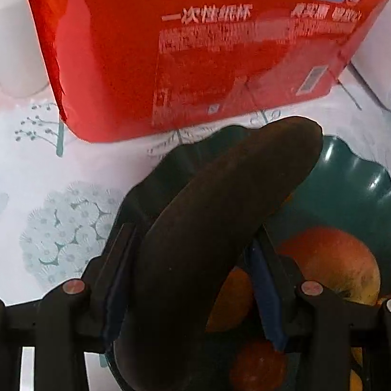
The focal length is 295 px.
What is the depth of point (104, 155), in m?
0.223
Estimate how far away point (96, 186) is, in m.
0.206
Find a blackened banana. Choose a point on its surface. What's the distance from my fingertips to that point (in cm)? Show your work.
Where the fingertips would meet: at (187, 235), depth: about 13.1 cm
Blackened banana: at (228, 216), depth: about 10.1 cm
Forward = object depth - fingertip depth = 10.1 - 13.1 = -3.0 cm
Right of the fingertips: about 1.4 cm
Down from the fingertips: about -1.4 cm
Total distance = sqrt(forward^2 + right^2 + down^2) = sqrt((-3.0)^2 + 1.4^2 + (-1.4)^2) = 3.6 cm
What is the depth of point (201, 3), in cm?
13.8
